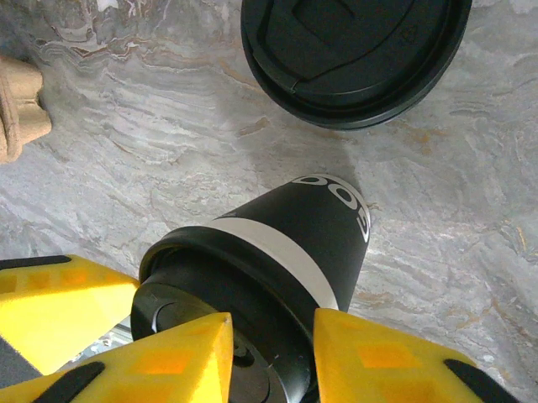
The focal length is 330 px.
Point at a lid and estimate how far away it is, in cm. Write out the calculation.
Location: (346, 63)
Edge pixels: (250, 64), (447, 64)
Apparent span = 447 - 250 = 197 px
Real span ≈ 7.7 cm
Distance from the camera = focal length · real span / apparent span = 330 · 7.7 / 197 = 12.9 cm
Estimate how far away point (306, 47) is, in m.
0.122
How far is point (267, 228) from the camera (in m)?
0.127
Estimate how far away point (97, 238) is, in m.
0.356
